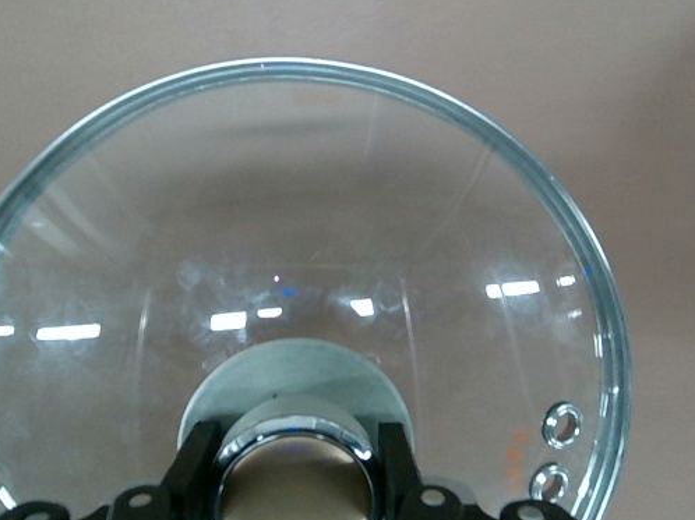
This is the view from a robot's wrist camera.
**Question:** How far away does the point at (581, 59) sit from the point where this was shot?
**Answer:** 351 mm

**Question:** Is the point at (334, 223) or the point at (230, 506) the nearer one?
**Answer:** the point at (230, 506)

**Question:** distance from camera to the point at (512, 10)?
**Answer:** 336 mm

**Question:** What is the distance between the camera and the point at (80, 487)?
**Answer:** 217 mm

**Question:** I want to know how far the point at (584, 312) is from the camera.
**Answer:** 235 mm

